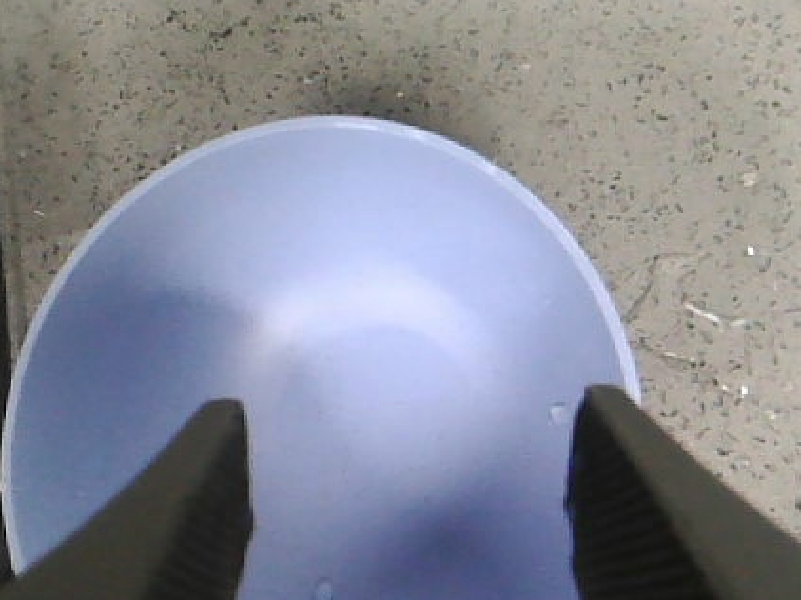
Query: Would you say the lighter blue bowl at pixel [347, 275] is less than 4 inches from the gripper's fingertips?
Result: no
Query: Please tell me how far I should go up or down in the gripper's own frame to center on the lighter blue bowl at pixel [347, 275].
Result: down by 2.0 inches
